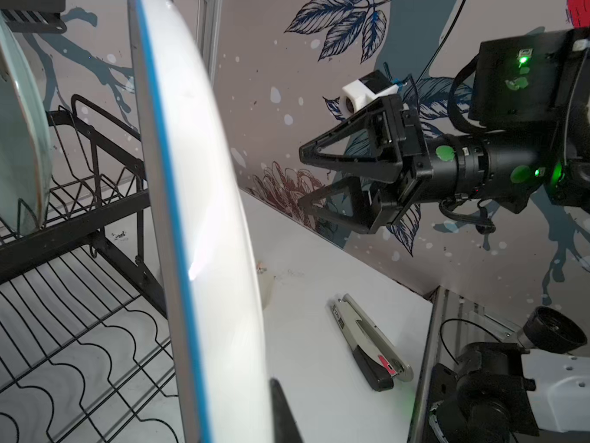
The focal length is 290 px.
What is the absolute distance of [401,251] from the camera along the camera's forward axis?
724 mm

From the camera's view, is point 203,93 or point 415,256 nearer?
point 203,93

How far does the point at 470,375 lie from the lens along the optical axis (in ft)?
1.25

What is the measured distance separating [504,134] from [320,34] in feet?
1.45

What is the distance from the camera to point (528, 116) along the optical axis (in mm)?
264

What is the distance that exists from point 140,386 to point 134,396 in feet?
0.04

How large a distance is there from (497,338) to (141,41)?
0.75 meters

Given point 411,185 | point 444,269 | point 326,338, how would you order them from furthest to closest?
1. point 444,269
2. point 326,338
3. point 411,185

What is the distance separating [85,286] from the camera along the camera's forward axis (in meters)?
0.40

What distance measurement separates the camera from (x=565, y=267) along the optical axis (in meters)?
0.59

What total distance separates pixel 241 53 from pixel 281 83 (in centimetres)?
12.8

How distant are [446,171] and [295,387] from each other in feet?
1.08

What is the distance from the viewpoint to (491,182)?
284 mm

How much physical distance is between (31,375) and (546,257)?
0.81m

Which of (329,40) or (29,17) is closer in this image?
(29,17)

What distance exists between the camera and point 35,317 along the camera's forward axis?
343mm

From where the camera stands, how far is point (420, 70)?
0.56 meters

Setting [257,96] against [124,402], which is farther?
[257,96]

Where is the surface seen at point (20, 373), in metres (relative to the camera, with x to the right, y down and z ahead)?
(-0.324, 0.168, 0.295)

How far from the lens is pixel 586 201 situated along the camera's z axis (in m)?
0.26

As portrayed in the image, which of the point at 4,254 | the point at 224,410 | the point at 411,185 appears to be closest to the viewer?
the point at 224,410

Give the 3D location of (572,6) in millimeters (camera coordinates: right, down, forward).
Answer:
(362, -268, 459)

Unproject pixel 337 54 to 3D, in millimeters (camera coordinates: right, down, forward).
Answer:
(77, -307, 603)
